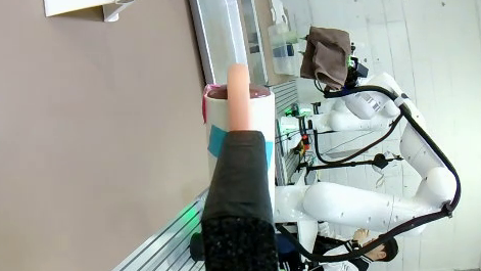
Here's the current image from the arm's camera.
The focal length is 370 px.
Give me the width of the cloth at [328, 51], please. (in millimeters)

114

